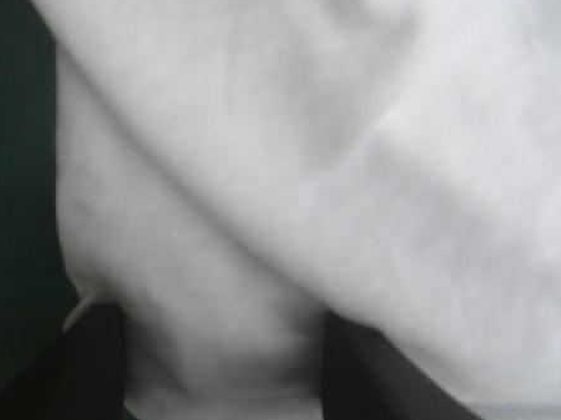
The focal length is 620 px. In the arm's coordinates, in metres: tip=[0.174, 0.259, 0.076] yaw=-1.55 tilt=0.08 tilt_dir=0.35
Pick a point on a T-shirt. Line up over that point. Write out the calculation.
T-shirt: at (231, 419)
Going straight down, the gripper lands at: (222, 351)
Gap right in the image ≈ 0.002 m
Gap up in the image ≈ -0.013 m
Image right, in the arm's axes = (cos(yaw), sin(yaw)) = (cos(-1.55), sin(-1.55)) = (0.021, -1.000)
Image up, in the arm's axes = (-sin(yaw), cos(yaw)) = (1.000, 0.021)
Move = gap right * image right + gap up * image up = 0.002 * (0.021, -1.000) + (-0.013) * (1.000, 0.021) = (-0.013, -0.002) m
New position = tip + move = (0.174, 0.259) + (-0.013, -0.002) = (0.161, 0.257) m
Distance to move = sqrt((-0.013)^2 + (-0.002)^2) = 0.013 m
Lined up before moving (within 0.02 m)? 0.013 < 0.02, so yes
